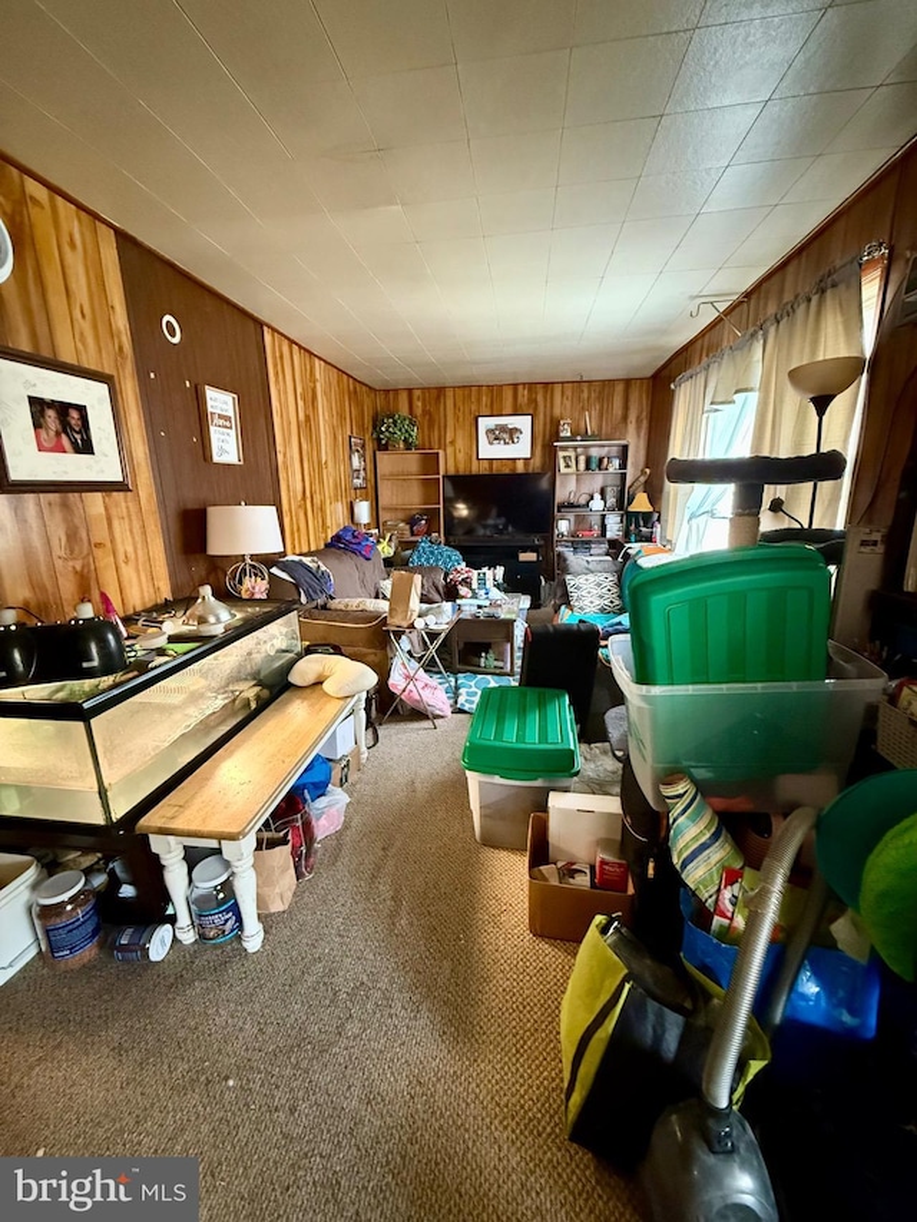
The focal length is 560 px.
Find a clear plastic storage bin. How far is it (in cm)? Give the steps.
Position in the image: (750, 731)
Edge pixels: (629, 734), (861, 725)
Size in the image = √((861 − 629)² + (734 − 725)²) = 232 px
Physical size ≈ 54.5 cm
Depth = focal length × physical size / size in the image = 560 × 54.5 / 232 = 131.6 cm
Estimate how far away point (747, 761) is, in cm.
132.7
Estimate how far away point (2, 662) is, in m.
1.69
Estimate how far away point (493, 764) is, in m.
2.26
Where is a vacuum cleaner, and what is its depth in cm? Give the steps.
Position in the image: (709, 1125)
Edge pixels: (689, 1219), (804, 807)
Size in the image = √((804 − 689)² + (1219 − 807)²) = 428 px
Physical size ≈ 83.7 cm
Depth = focal length × physical size / size in the image = 560 × 83.7 / 428 = 109.5 cm
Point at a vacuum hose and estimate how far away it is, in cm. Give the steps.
Position in the image: (752, 959)
Edge pixels: (709, 1105), (801, 807)
Size in the image = √((801 − 709)² + (1105 − 807)²) = 312 px
Physical size ≈ 58.1 cm
Depth = focal length × physical size / size in the image = 560 × 58.1 / 312 = 104.3 cm
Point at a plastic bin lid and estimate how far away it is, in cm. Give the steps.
Position in the image: (732, 618)
Edge pixels: (631, 629), (830, 606)
Size in the image = √((830 − 631)² + (629 − 606)²) = 200 px
Physical size ≈ 44.6 cm
Depth = focal length × physical size / size in the image = 560 × 44.6 / 200 = 124.9 cm
